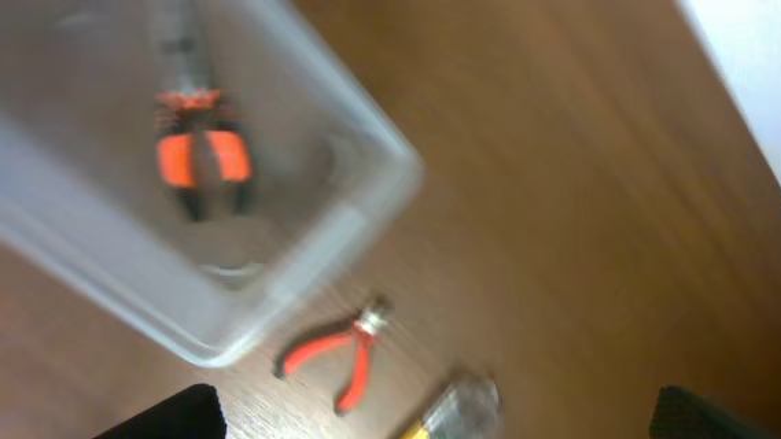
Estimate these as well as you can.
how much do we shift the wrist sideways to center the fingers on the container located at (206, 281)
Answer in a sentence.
In the left-right direction, the container located at (206, 281) is displaced from the claw by 18.5 cm to the left.
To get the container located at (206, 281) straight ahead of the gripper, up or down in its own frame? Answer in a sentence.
For pointing at the container located at (206, 281), the required vertical shift in the tool frame is down.
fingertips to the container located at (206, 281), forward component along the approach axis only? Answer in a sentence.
Counting only the direction the gripper points, the container located at (206, 281) is ahead of the jaw tips by 23.7 cm.
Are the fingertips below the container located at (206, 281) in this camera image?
Yes.
